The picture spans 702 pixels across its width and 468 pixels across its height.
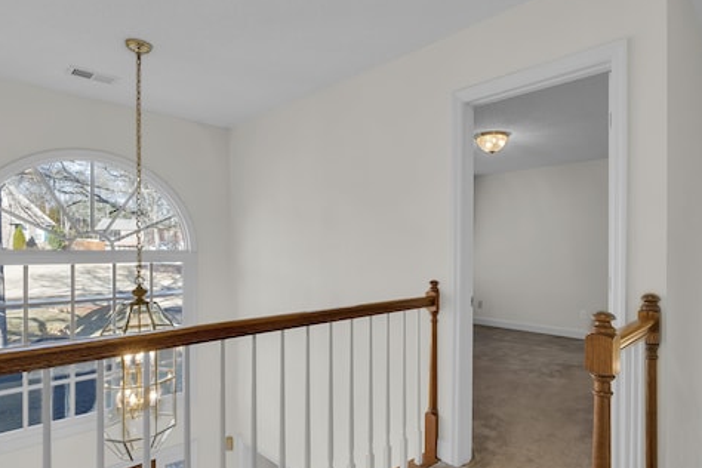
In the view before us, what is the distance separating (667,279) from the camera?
64.2 inches

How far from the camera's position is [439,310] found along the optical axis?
8.02 feet

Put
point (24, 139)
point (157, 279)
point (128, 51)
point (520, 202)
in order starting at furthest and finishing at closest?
point (520, 202) → point (157, 279) → point (24, 139) → point (128, 51)

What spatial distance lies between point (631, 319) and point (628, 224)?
1.30 feet

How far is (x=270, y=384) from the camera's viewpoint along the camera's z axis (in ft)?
12.5

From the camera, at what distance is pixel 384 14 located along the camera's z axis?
2.33 meters

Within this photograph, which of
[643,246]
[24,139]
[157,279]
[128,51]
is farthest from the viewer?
[157,279]

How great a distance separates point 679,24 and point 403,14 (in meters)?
1.27

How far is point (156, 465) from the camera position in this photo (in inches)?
159

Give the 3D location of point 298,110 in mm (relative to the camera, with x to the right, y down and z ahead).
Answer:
(-416, -1007, 3662)

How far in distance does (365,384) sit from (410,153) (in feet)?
5.19

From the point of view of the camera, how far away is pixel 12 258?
11.5 ft

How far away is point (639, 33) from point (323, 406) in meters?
3.00

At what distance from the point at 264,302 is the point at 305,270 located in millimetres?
730

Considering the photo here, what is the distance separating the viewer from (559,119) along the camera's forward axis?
373 centimetres

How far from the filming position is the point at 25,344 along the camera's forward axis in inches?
143

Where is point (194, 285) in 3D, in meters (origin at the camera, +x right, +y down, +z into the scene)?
(-1.50, 0.50, 4.36)

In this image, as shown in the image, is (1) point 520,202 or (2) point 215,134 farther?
(1) point 520,202

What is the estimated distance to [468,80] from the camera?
7.78ft

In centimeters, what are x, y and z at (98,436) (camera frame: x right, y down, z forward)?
(-76, 62, 137)

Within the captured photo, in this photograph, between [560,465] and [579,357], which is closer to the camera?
[560,465]

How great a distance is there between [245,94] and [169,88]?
554mm
